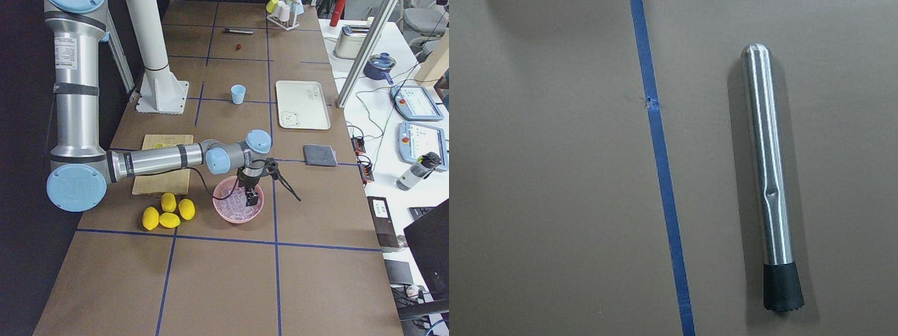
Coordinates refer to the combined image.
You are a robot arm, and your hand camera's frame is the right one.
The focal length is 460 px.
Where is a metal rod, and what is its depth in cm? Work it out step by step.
Position in the image: (769, 186)
Endpoints: (760, 43), (784, 312)
Size in the image = √((784 - 760)² + (312 - 43)²) = 270 px
True size ≈ 20.8 cm
Distance = focal length × true size / size in the image = 460 × 20.8 / 270 = 35.4 cm
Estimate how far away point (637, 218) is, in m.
0.367
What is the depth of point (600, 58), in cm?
36.5
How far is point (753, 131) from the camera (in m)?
0.361
